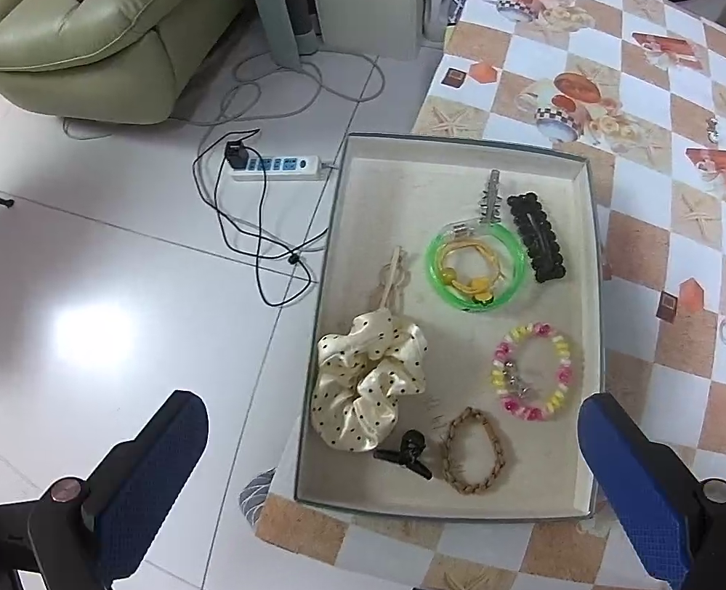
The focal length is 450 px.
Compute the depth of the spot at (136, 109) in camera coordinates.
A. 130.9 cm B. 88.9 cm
B. 88.9 cm
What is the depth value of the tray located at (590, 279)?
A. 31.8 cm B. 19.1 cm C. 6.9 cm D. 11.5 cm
A. 31.8 cm
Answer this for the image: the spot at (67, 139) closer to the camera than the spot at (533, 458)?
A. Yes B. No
B. No
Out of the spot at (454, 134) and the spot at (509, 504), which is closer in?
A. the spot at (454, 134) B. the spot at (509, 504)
B. the spot at (509, 504)
